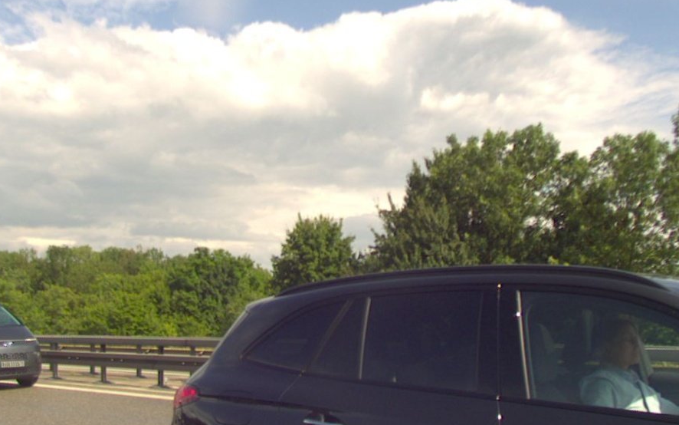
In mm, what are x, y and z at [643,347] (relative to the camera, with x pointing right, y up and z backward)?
(1024, -453, -2673)

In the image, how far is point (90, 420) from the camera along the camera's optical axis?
10.4 metres

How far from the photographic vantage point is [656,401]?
381 cm

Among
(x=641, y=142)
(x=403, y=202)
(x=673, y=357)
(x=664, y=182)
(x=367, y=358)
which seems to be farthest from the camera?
(x=403, y=202)

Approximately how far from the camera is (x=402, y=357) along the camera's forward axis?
3734 millimetres

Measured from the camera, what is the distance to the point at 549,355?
3824mm

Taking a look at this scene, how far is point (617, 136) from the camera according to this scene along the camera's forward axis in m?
38.2

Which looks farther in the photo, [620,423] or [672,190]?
[672,190]

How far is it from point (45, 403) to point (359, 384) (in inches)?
410

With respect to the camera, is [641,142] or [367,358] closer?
[367,358]

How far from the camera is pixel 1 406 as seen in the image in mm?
12006

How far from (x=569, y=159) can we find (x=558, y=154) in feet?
2.00

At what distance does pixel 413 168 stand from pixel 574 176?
31.6ft

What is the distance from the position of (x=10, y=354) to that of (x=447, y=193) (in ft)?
107

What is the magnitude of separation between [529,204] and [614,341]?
120 ft

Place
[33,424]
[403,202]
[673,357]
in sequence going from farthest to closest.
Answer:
[403,202] → [33,424] → [673,357]

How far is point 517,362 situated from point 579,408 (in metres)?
0.47

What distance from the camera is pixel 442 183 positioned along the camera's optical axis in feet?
147

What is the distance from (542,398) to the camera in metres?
3.69

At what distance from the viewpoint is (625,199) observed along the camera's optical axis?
1651 inches

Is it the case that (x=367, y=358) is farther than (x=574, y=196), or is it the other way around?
(x=574, y=196)

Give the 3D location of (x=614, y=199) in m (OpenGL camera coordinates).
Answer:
(13.88, 0.48, -40.97)

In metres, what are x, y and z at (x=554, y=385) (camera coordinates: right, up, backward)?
(1.04, -0.83, -3.78)
